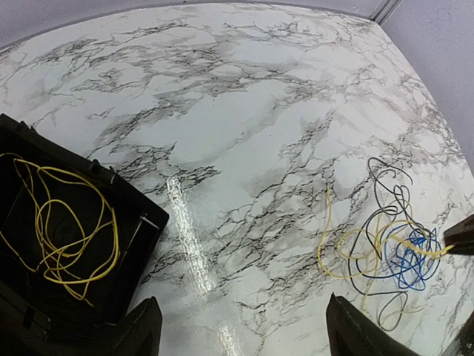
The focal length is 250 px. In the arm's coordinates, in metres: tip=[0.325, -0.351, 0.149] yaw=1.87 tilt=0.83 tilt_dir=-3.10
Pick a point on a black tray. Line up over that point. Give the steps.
Black tray: pixel (58, 318)
Spot straight below the gripper: (205, 291)
Error right in the image ≈ -0.111 m
Error up in the image ≈ -0.024 m
Image right, in the arm's axes = (cos(yaw), sin(yaw)) = (cos(1.87), sin(1.87)) = (-0.295, 0.956)
Image up, in the arm's axes = (-sin(yaw), cos(yaw)) = (-0.956, -0.295)
Move = error right × image right + error up × image up = -0.111 × (-0.295, 0.956) + (-0.024) × (-0.956, -0.295) = (0.056, -0.099) m
Target = tip + move = (0.325, -0.351) + (0.056, -0.099) = (0.381, -0.450) m
Distance to move = √(0.056² + (-0.099)²) = 0.114 m
Lined up already (within 0.02 m)? 0.114 ≥ 0.02, so no
